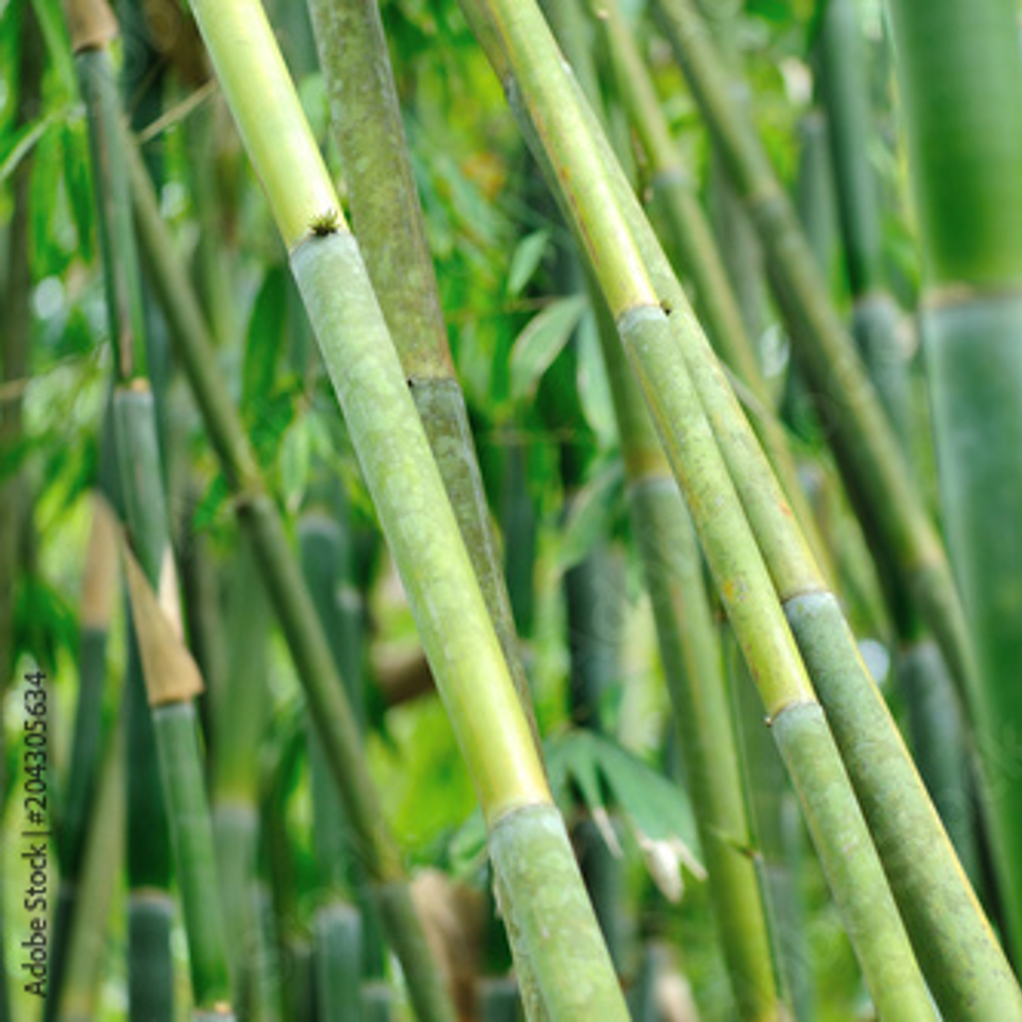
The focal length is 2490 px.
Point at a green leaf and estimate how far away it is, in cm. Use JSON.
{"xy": [627, 802], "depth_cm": 190.2}
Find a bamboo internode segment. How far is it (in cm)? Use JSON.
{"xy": [421, 523], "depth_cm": 104.3}
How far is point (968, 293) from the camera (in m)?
1.019
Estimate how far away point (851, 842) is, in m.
1.060
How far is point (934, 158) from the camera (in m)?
1.015
